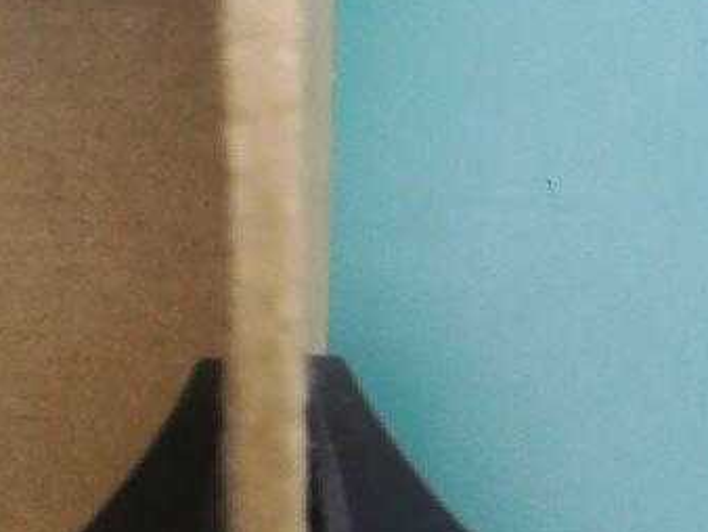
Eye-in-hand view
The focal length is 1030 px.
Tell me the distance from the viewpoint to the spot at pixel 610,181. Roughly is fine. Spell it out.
Forty-two centimetres.
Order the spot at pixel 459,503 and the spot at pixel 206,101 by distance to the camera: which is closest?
The spot at pixel 206,101.
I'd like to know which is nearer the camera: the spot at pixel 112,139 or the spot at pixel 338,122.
The spot at pixel 112,139.
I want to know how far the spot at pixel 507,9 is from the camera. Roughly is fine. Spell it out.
Forty-five centimetres.
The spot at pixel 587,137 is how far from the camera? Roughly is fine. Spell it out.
Forty-three centimetres.
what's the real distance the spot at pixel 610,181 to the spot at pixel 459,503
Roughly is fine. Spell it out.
Fourteen centimetres.
